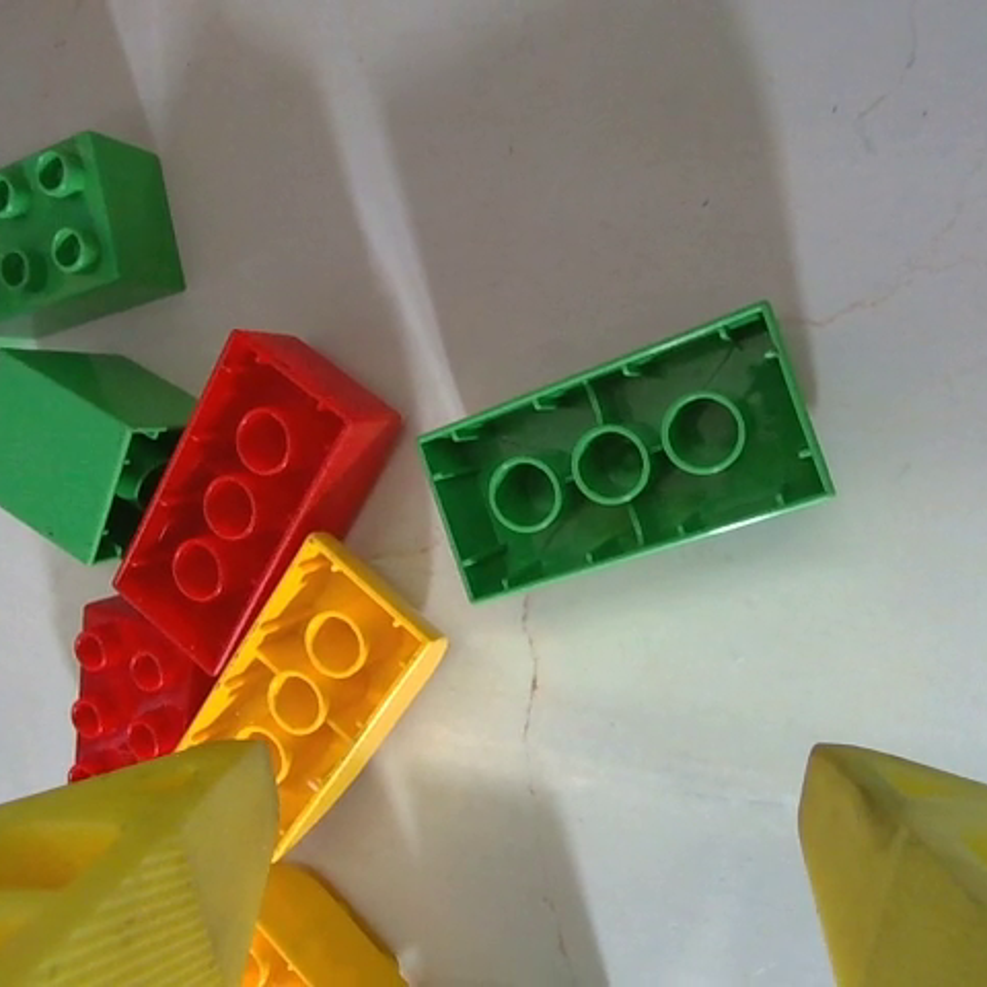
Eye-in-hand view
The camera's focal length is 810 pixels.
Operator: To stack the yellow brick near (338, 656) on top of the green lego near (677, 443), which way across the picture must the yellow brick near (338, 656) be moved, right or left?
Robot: Right.
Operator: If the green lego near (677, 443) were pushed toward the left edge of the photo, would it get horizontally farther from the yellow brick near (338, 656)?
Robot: No.
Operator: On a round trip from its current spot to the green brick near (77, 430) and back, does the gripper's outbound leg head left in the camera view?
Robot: Yes.
